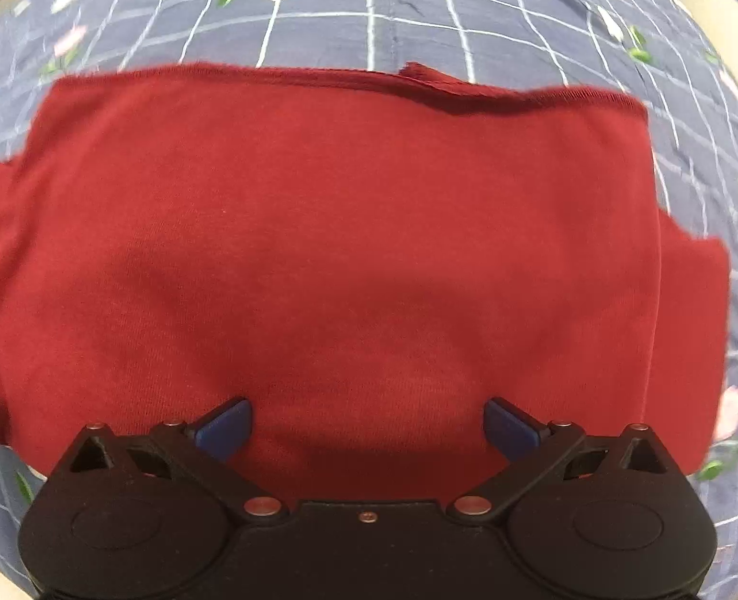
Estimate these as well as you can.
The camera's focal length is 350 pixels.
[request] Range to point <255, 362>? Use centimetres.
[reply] 13.3 centimetres
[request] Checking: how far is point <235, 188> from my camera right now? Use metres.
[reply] 0.145 metres
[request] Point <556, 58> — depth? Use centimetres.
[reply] 19.3 centimetres
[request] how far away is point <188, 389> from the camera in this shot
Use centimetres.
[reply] 12.9 centimetres
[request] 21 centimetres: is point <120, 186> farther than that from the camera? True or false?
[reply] false
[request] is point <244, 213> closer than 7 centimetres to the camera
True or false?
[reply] false
